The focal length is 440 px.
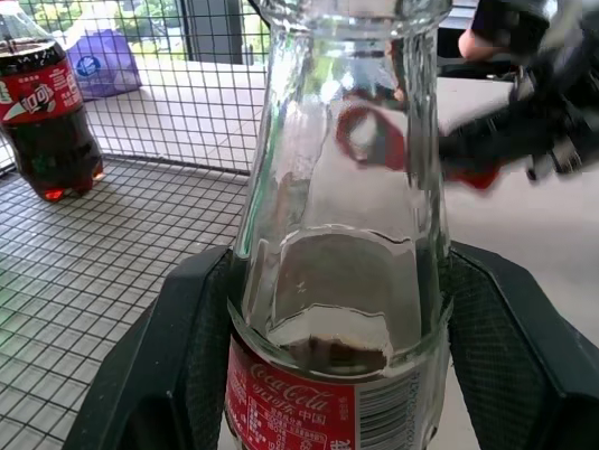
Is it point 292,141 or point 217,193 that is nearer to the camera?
point 292,141

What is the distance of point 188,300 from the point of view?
0.251 ft

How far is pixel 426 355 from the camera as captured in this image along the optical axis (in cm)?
8.4

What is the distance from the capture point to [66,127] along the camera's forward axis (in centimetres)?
31.4

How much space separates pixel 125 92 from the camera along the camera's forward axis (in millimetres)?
559

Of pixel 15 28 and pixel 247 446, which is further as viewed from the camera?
pixel 15 28

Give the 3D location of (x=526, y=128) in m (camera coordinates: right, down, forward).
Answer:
(0.107, -0.046, 0.210)

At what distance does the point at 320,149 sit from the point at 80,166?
302 mm

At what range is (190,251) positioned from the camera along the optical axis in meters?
0.280

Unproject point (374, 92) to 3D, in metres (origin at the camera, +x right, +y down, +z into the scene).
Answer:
(0.013, -0.023, 0.079)

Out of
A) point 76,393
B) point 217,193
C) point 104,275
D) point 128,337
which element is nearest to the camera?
point 128,337

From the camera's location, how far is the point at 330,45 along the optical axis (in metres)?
0.076

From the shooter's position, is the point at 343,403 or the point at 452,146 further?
the point at 452,146

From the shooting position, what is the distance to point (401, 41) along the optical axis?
3.03 inches

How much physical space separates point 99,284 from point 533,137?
0.793 ft

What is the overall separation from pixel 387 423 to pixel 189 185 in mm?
293

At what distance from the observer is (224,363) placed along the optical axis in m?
0.090

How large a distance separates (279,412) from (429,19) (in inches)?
3.10

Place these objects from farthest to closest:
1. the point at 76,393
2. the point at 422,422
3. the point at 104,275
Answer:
the point at 104,275 > the point at 76,393 > the point at 422,422

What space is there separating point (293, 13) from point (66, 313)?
218 mm

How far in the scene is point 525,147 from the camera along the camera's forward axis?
0.213 meters

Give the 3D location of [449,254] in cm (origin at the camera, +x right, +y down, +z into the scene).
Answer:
(3.0, 0.6, 8.9)
